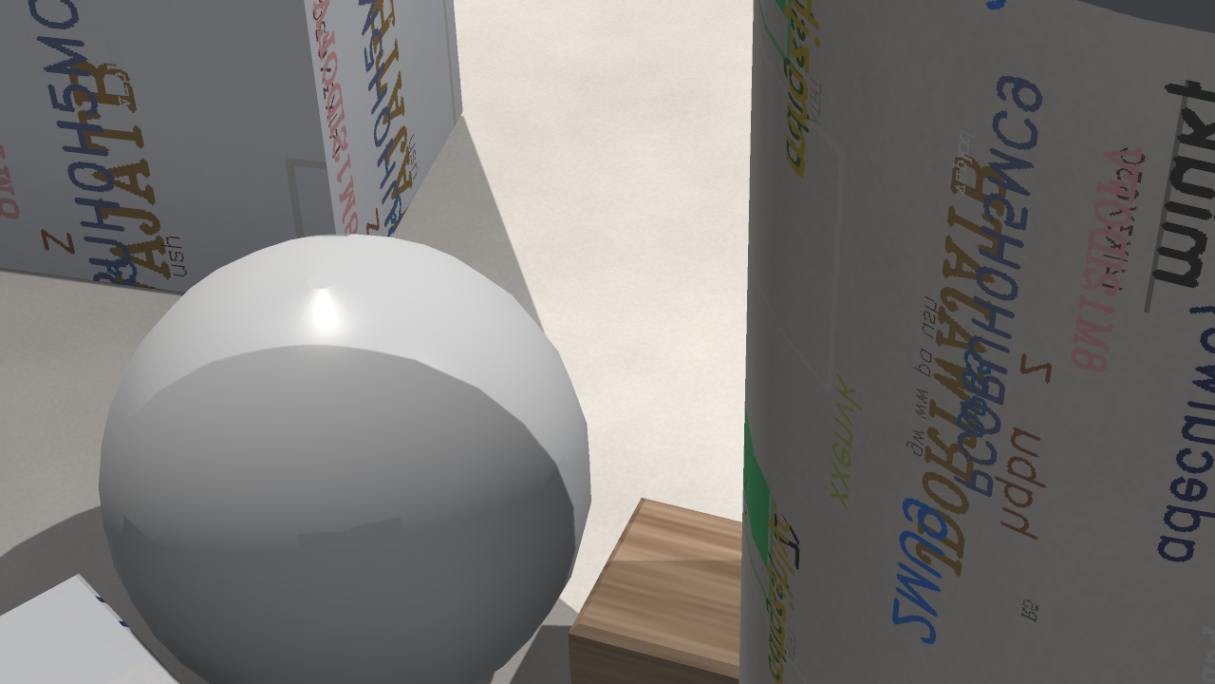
Measured from the camera, the spot at pixel x=361, y=374 is 9.5 inches away.
Measured from the camera, the farther of the ball located at x=345, y=469 and the spot at pixel x=880, y=506 is the ball located at x=345, y=469.
The camera sees the spot at pixel x=607, y=86 at a depth of 16.3 inches.
The range from the camera to the spot at pixel x=1191, y=220 is 5.0 inches.
Looking at the spot at pixel x=432, y=139 and the spot at pixel x=1043, y=557, the one further back is the spot at pixel x=432, y=139.
Taking depth into account, the spot at pixel x=1043, y=557 and the ball located at x=345, y=469 are 4.3 inches apart.
The direct distance between the spot at pixel x=880, y=506 and the spot at pixel x=588, y=529 works out to 6.0 inches.
The range from the camera to the spot at pixel x=588, y=529 is 12.2 inches.
